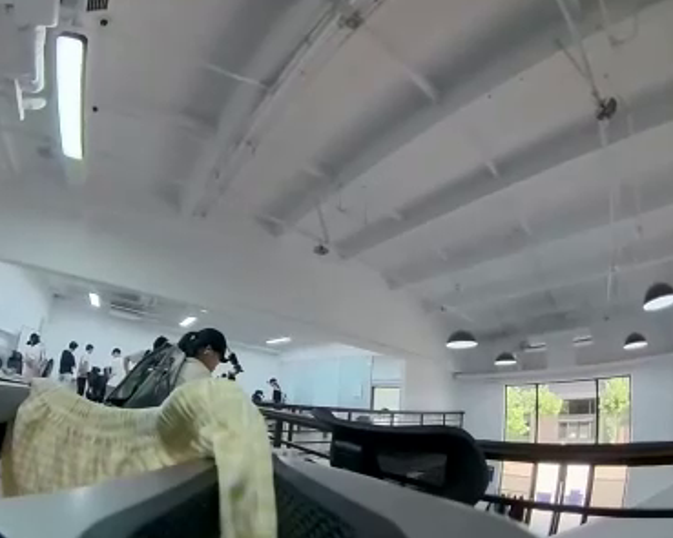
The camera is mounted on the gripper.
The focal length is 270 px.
**Which is nearer to us in this shot, point <183, 210> or point <495, 232>?**
point <183, 210>

**What distance is point <316, 199> from the camera at? Give it in meters.**
about 3.76 m

**How do point <79, 208> and point <318, 68> compare, which is closer to the camera?**
point <318, 68>

**Range to point <272, 312>? Give it in meters.**
about 4.29 m

**Give me the range from the camera to point <241, 166>. Give it in meters.**
about 2.90 m

**How far is it from point <495, 232> over to point <183, 210>? Give it in meters.**
about 4.85 m

